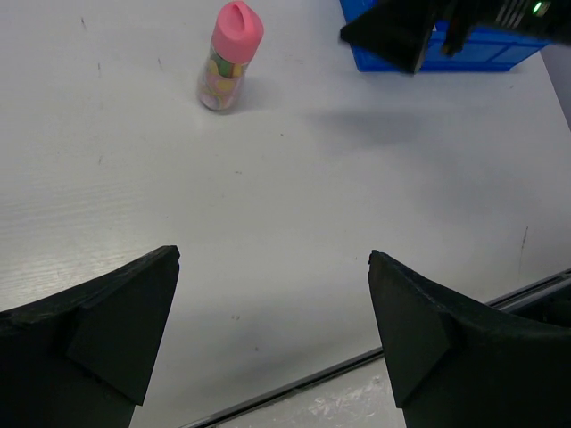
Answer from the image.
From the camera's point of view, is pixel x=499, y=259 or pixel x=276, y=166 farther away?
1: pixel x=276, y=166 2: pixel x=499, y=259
2
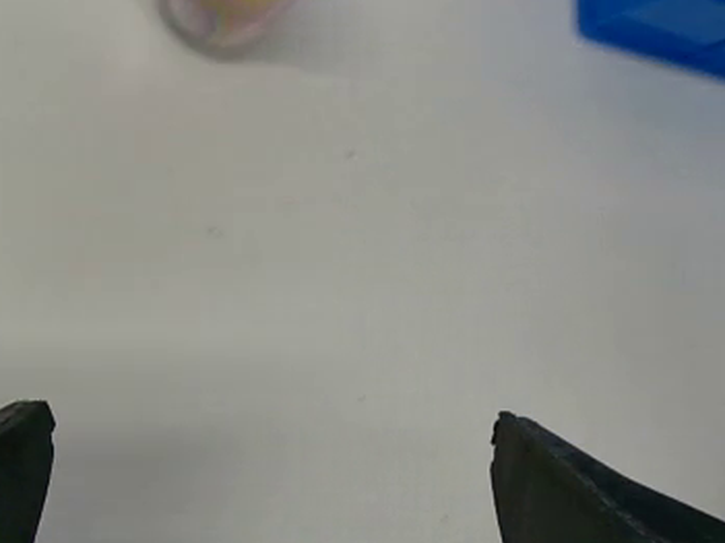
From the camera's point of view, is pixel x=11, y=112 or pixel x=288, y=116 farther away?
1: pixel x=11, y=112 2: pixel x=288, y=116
2
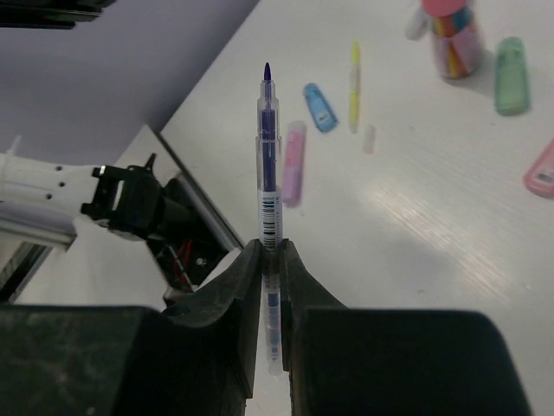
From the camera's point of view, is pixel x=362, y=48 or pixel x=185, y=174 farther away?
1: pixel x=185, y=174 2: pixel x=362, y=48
1
